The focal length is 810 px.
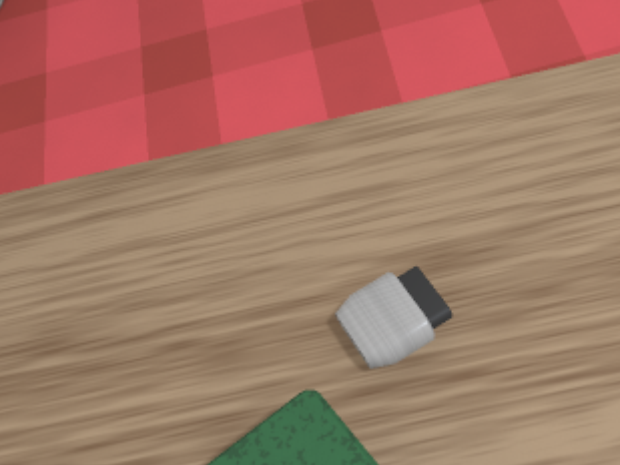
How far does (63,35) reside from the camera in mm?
314

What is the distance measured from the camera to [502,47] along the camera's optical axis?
0.259 meters

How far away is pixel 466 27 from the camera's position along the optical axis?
0.268 metres

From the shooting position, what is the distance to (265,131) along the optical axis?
263mm

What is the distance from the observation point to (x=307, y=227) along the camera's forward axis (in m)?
0.236

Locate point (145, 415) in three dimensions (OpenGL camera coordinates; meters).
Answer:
(-0.043, -0.048, -0.214)

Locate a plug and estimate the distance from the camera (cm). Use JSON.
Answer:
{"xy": [392, 317], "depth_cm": 20.1}

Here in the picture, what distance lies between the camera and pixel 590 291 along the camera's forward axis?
20.2 centimetres

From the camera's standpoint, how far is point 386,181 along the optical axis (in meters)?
0.239

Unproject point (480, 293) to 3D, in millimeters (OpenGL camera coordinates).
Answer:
(45, -16, -210)

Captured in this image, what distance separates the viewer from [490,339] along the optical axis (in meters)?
0.201
